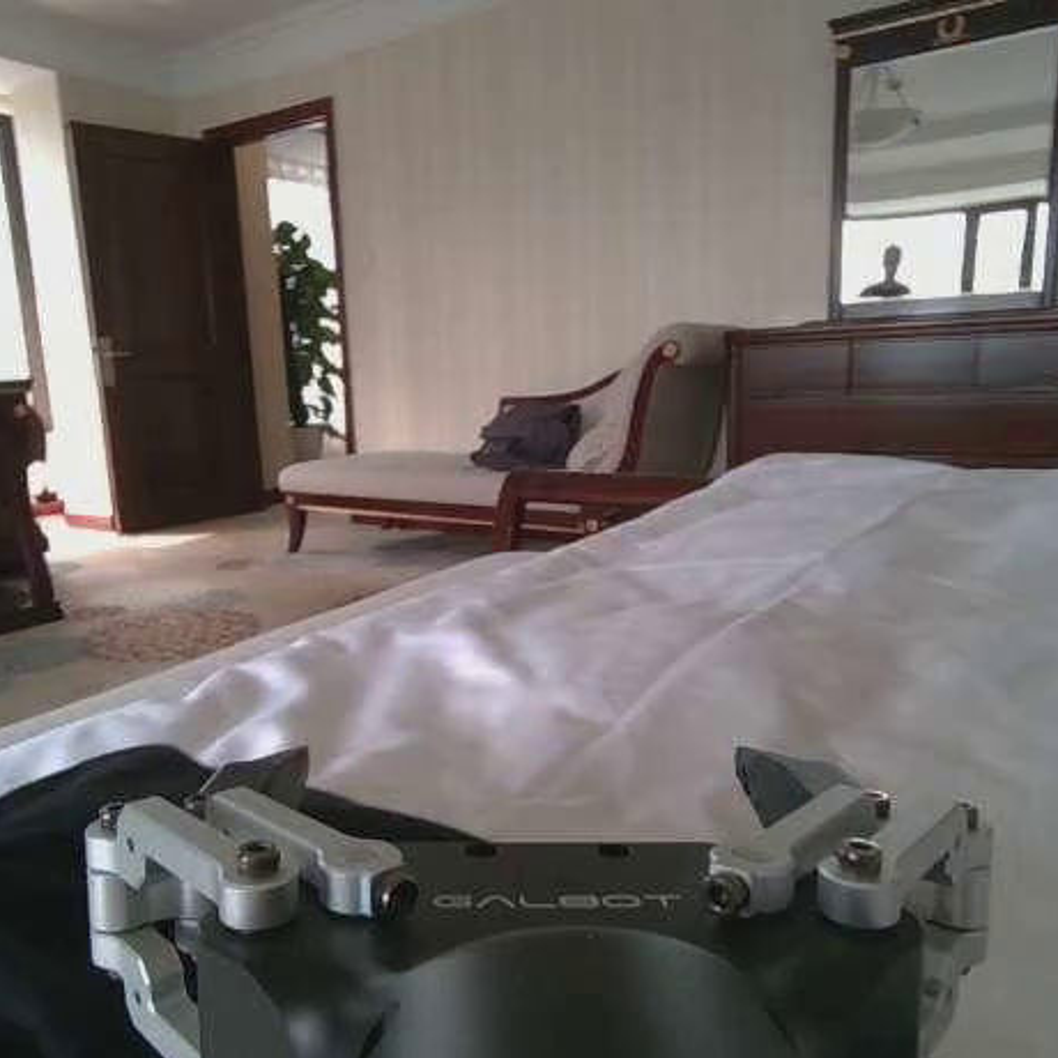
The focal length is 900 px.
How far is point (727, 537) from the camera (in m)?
0.890
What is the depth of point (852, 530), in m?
0.830
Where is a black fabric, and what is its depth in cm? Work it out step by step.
Pixel: (534, 435)
Endpoints: (484, 437), (576, 437)
Span in the image = 576 - 484 = 92 px
True span ≈ 36.3 cm
Depth = focal length * true span / span in the image = 900 * 36.3 / 92 = 355.1 cm
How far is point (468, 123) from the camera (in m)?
3.928
